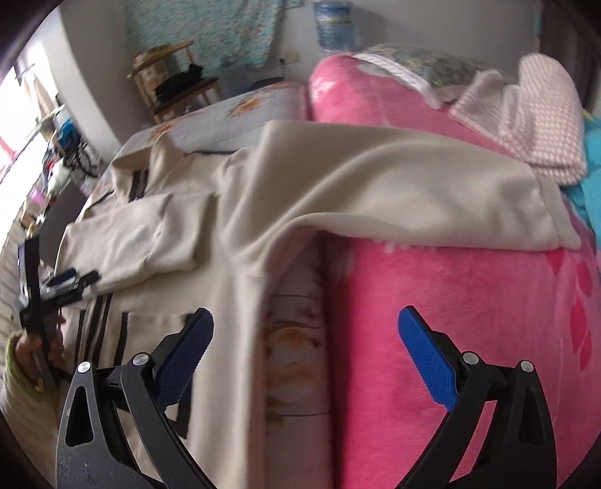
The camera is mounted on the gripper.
At what distance from the camera does the spot at pixel 339,387 appear?
1) 3.5 inches 2) 6.3 inches 3) 1.9 inches
=> 2) 6.3 inches
How far is the jacket @ 195,233 to the pink blanket @ 469,320?
1) 10.3 inches 2) 5.2 inches
=> 1) 10.3 inches
Check which of the jacket @ 195,233 and the spot at pixel 214,58 is farther from the camera.
1) the spot at pixel 214,58 2) the jacket @ 195,233
=> 1) the spot at pixel 214,58
Estimate the distance that separates the spot at pixel 412,284 and the spot at pixel 251,355.
1) 5.4 inches 2) 7.8 inches
=> 1) 5.4 inches
Camera-to-pink blanket @ 469,320 range?
1) 2.7 inches 2) 5.1 inches
=> 2) 5.1 inches
what is distance between the spot at pixel 346,211 and the spot at pixel 222,384
1) 7.2 inches 2) 4.7 inches 3) 11.0 inches 4) 16.9 inches
=> 1) 7.2 inches
Tell me the distance from the camera to the spot at pixel 412,284.
1) 1.8 inches 2) 6.5 inches 3) 12.2 inches 4) 3.4 inches
=> 2) 6.5 inches
